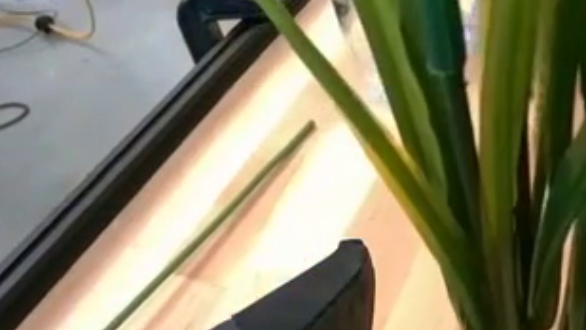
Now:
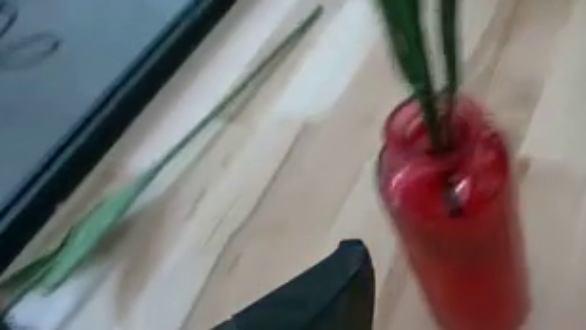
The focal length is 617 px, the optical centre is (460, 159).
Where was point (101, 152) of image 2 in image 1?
[19, 317]
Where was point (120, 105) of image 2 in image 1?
[51, 251]
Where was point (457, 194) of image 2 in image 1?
out of view
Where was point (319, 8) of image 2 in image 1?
[310, 124]
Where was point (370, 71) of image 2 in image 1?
[376, 210]
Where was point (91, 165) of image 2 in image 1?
out of view
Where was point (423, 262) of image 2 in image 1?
out of view
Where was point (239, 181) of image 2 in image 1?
out of view
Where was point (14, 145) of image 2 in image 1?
out of view
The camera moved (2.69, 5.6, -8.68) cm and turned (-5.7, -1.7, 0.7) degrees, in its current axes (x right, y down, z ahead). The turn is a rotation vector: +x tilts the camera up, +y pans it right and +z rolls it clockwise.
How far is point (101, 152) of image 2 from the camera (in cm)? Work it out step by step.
In image 1: (19, 317)
Lens distortion: too large to triangulate
Estimated depth ~ 41.0 cm
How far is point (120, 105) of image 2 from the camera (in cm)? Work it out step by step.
In image 1: (51, 251)
Lens distortion: small
With the camera's turn undone = (51, 251) rotated by (5.7, 1.7, -0.7) degrees = (82, 193)
Disparity in y = 193 - 105 = 88 px
Pixels from centre = 193 - 159 = 34 px
Depth = (focal length * move down - pixels from centre * move ahead) / disparity = (617 * 5.6 - 34 * (-8.68)) / 88 = (3455.2 - (-295.12)) / 88 = 3750.32 / 88 = 42.6 cm
